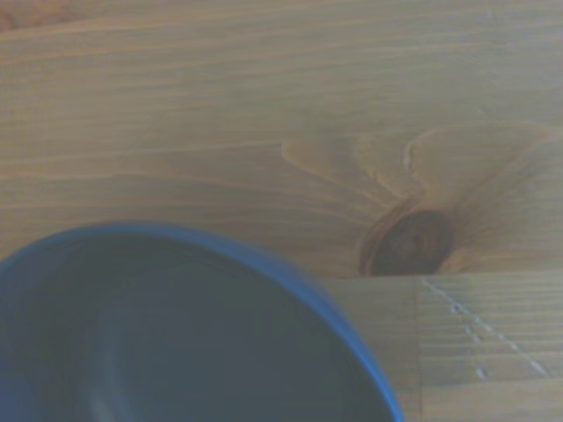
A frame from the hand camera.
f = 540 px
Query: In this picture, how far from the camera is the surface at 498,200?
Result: Depth: 6.8 in.
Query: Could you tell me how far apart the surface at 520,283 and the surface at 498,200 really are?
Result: Just about 1.1 in.
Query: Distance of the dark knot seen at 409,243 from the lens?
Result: That's 7.0 in.
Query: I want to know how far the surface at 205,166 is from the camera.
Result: I'd estimate 7.4 in.
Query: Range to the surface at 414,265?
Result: Maybe 7.0 in.
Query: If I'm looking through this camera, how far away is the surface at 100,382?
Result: 7.7 in, roughly.
